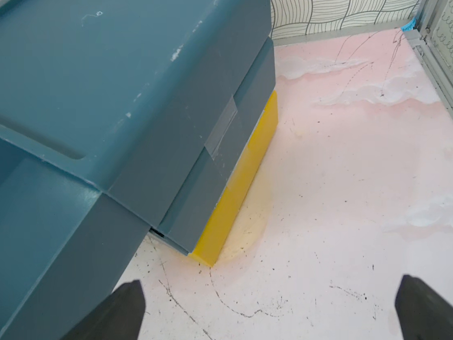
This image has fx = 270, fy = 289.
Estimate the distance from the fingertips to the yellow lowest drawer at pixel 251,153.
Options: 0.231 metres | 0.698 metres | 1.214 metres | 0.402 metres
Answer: 0.231 metres
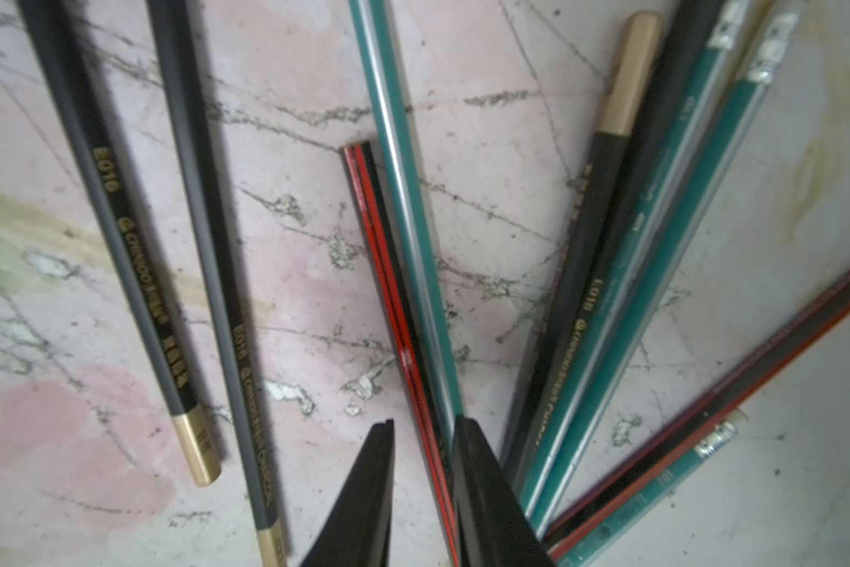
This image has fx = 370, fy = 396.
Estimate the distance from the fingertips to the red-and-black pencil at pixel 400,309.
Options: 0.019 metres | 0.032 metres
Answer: 0.032 metres
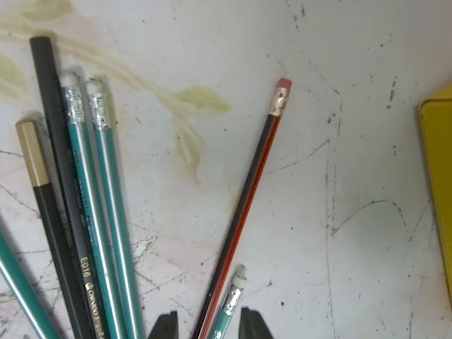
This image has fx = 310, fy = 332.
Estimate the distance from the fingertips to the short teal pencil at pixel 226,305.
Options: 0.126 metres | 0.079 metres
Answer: 0.079 metres
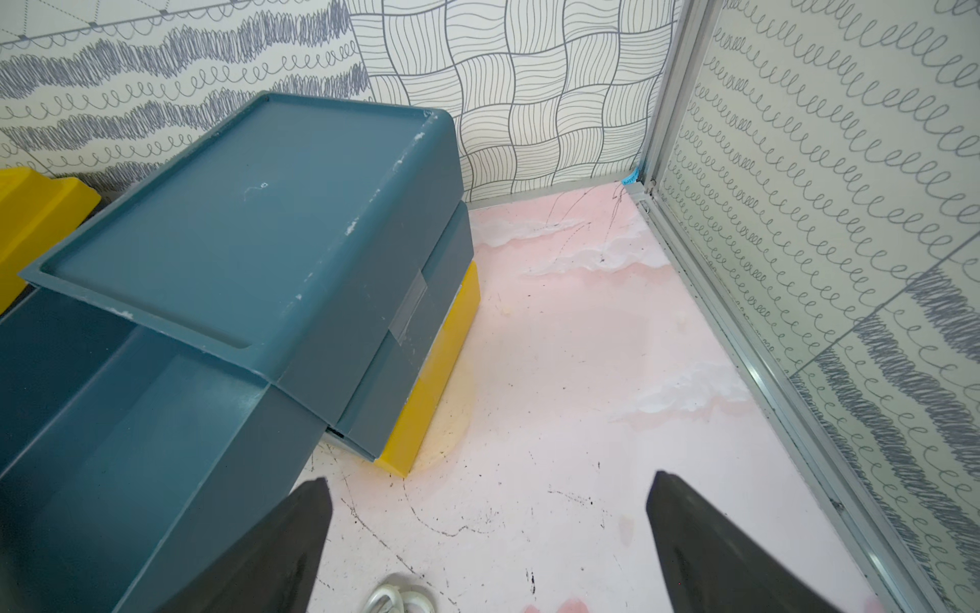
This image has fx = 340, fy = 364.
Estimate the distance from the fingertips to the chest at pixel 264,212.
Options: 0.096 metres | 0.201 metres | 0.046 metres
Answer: 0.201 metres
